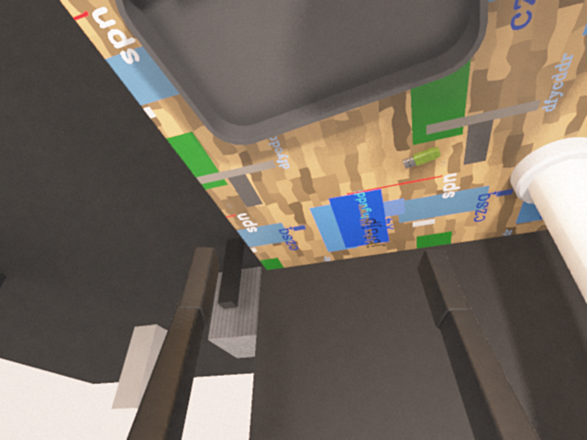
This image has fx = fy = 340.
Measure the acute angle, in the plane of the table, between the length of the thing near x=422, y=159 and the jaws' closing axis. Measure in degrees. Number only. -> 31
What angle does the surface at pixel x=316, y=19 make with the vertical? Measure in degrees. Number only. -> 90
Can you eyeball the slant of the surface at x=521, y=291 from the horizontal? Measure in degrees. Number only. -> 90
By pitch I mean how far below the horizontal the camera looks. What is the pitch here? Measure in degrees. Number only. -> 37
